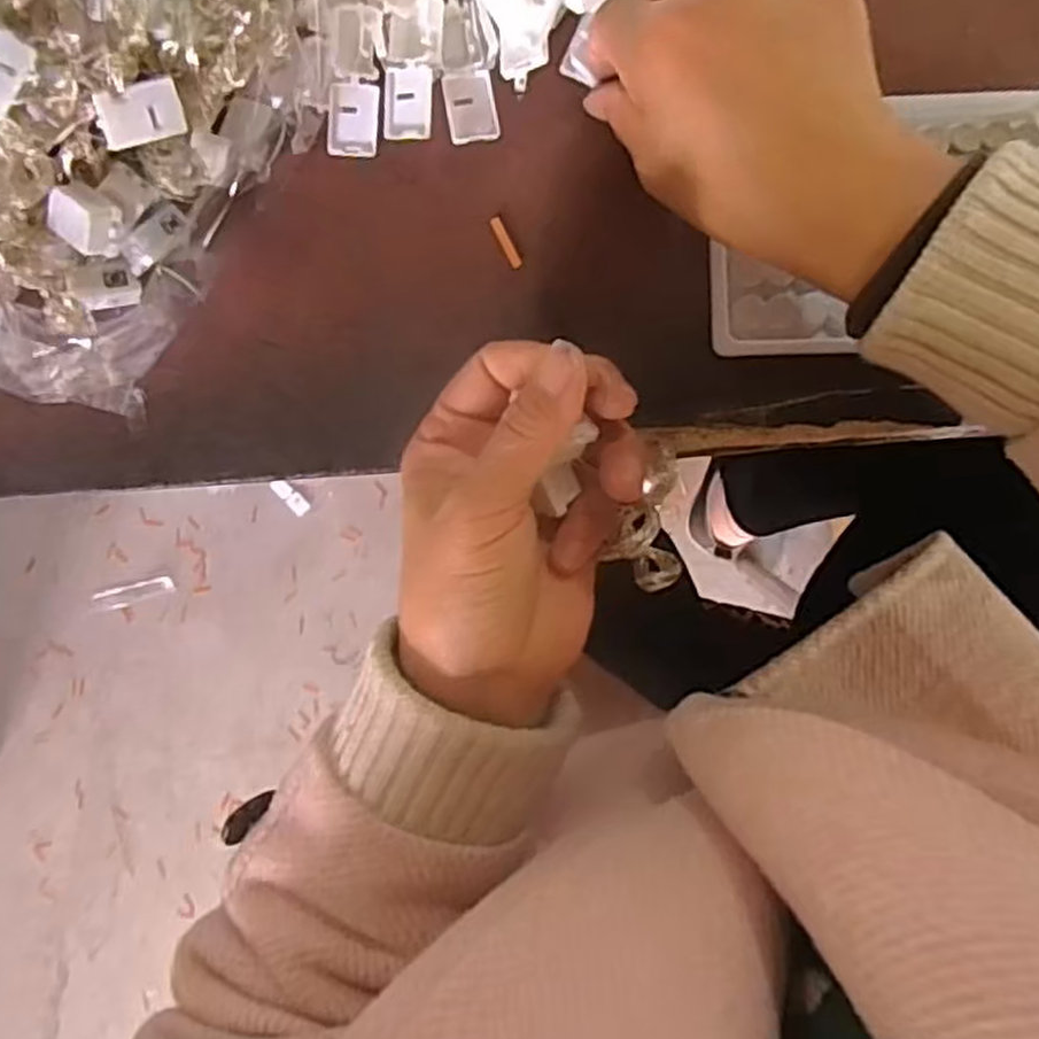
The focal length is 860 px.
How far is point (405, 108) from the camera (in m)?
0.34
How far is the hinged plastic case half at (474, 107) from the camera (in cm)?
34.9
